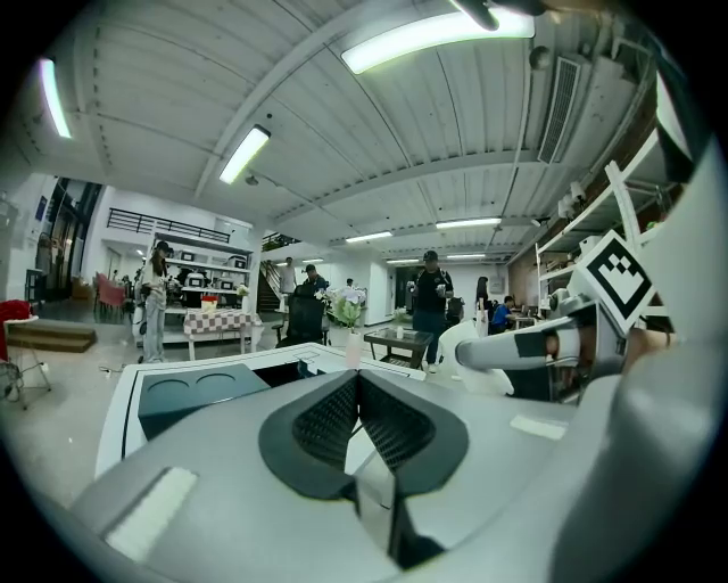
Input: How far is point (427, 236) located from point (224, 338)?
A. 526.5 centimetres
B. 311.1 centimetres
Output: A
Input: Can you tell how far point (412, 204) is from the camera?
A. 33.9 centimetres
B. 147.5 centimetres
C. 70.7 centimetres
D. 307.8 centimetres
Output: D
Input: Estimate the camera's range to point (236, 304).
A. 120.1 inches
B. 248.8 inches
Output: A
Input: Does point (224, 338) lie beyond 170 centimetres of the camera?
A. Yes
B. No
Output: A
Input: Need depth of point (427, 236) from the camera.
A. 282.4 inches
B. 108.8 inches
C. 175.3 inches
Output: C
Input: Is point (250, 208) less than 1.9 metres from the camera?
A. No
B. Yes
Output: A
